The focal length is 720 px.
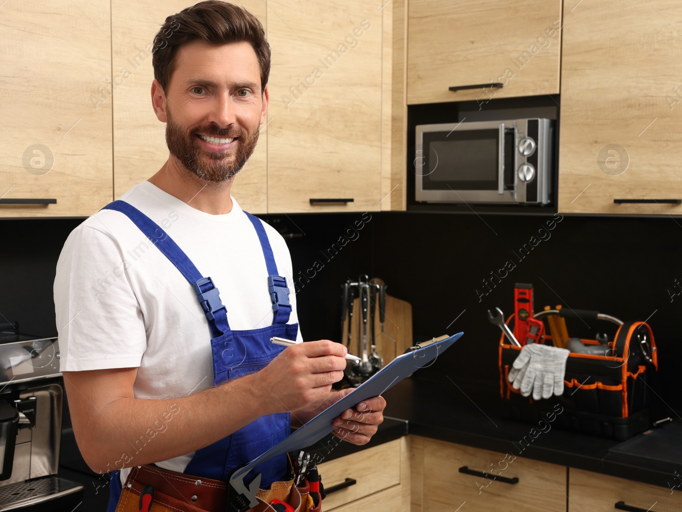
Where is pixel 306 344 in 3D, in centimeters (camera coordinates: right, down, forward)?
(-4, 11, 92)

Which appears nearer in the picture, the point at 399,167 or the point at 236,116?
the point at 236,116

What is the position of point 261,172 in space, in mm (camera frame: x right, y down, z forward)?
(-214, -226, 1930)

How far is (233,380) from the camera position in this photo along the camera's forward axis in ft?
3.17

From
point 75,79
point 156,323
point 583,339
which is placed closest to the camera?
point 156,323

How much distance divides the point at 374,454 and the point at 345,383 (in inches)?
15.3

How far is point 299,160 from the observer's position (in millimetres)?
2025

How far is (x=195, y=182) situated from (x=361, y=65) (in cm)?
121

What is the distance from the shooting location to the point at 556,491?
1831 millimetres

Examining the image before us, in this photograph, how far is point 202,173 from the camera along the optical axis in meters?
1.09

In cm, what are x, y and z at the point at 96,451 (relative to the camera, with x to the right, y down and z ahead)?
(-31, 25, 92)

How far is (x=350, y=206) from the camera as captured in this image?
2183mm

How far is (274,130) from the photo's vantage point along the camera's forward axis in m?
1.96

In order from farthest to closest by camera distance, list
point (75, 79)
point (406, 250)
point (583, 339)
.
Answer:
point (406, 250) → point (583, 339) → point (75, 79)

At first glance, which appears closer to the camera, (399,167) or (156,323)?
(156,323)

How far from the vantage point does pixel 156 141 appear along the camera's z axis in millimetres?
1694

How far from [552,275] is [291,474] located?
1.42m

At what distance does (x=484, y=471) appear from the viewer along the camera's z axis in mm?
1942

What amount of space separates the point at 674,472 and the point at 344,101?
4.27 ft

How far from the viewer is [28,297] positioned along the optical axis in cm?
182

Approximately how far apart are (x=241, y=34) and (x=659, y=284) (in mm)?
1579

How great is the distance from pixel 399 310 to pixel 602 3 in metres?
1.23

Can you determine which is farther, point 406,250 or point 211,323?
point 406,250
